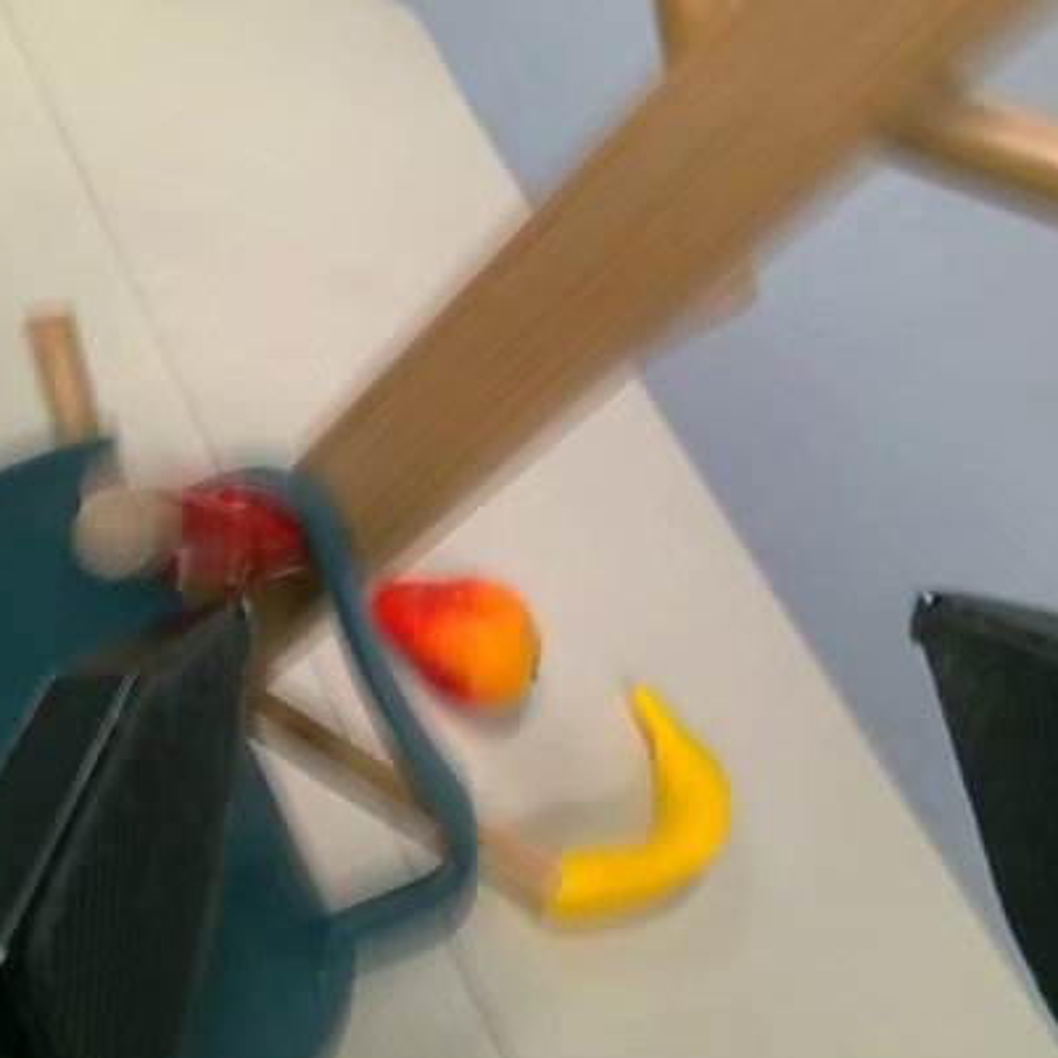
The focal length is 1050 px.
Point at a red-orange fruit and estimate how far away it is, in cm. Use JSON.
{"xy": [457, 639], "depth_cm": 39.7}
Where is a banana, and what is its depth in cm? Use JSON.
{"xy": [692, 816], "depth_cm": 43.1}
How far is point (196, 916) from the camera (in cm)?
8.5
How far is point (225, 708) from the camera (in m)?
0.095
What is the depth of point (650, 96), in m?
0.121
